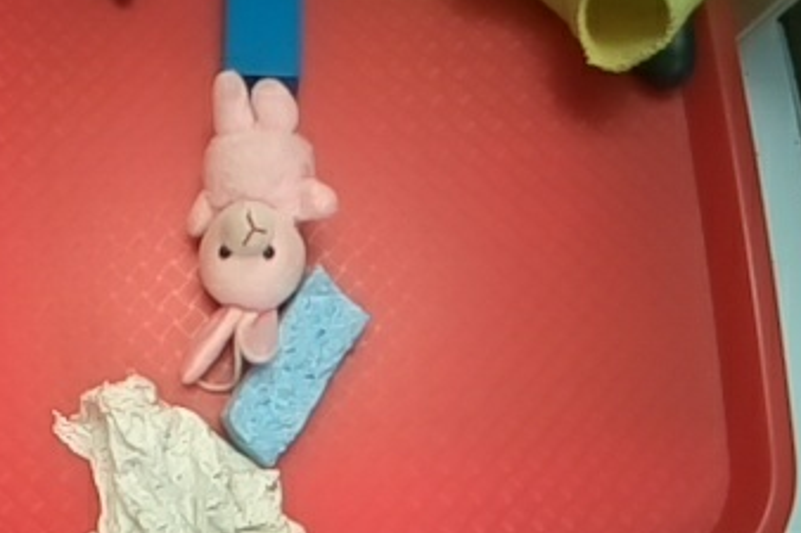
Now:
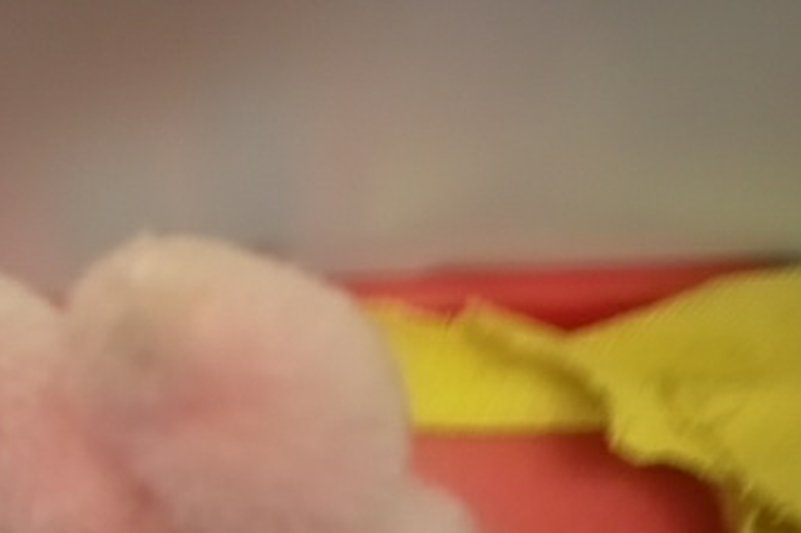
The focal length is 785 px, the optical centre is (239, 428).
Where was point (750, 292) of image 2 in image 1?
out of view
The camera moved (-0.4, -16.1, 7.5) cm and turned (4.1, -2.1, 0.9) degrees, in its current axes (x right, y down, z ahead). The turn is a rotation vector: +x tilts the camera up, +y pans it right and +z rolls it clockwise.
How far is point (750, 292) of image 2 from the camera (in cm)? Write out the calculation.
Match in image 1: out of view, so can't triangulate
Depth ~ 22.2 cm
